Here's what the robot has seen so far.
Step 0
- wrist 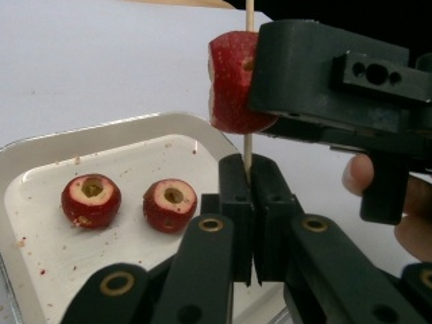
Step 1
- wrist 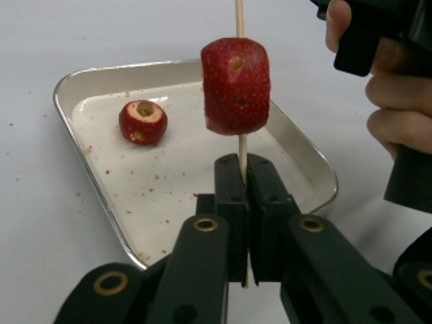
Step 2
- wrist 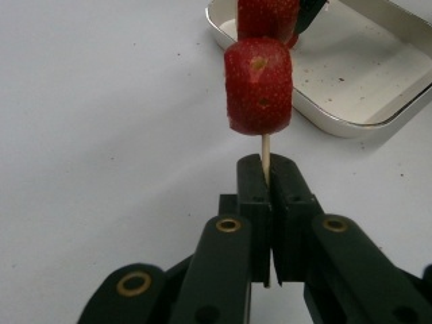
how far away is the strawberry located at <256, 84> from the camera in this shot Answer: 7.7 cm
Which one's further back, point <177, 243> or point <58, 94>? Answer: point <58, 94>
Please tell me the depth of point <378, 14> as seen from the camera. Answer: 24.1 cm
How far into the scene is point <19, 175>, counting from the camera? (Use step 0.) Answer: 16.2 cm
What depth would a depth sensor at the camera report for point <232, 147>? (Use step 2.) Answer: 16.3 cm
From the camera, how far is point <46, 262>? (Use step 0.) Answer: 13.7 cm
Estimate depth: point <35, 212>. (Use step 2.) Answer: 13.7 cm
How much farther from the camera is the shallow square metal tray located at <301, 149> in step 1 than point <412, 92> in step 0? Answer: 14.8 cm
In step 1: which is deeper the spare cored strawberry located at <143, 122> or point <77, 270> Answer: the spare cored strawberry located at <143, 122>
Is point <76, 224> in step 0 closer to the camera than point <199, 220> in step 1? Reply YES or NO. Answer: NO
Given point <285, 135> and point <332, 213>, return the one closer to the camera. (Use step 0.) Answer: point <285, 135>
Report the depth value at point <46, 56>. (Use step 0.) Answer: 25.0 cm
